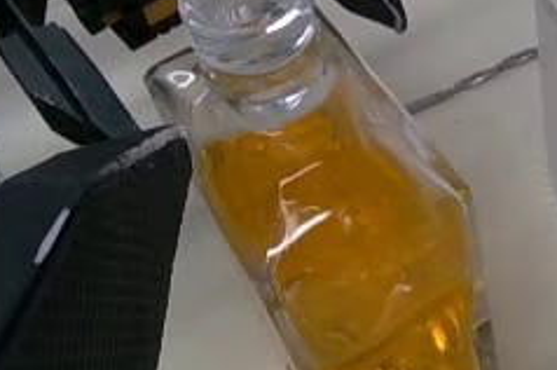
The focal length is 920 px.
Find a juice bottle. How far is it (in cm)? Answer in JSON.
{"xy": [347, 216], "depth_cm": 20.4}
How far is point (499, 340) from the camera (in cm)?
29.8
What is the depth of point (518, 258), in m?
0.321
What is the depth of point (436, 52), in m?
0.396
